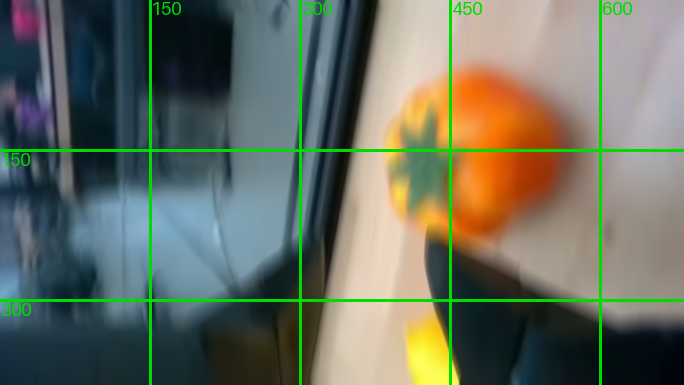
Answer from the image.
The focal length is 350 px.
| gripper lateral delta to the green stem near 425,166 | 1.0 inches right |
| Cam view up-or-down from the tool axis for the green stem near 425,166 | up |
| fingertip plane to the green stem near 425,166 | 1.9 inches |
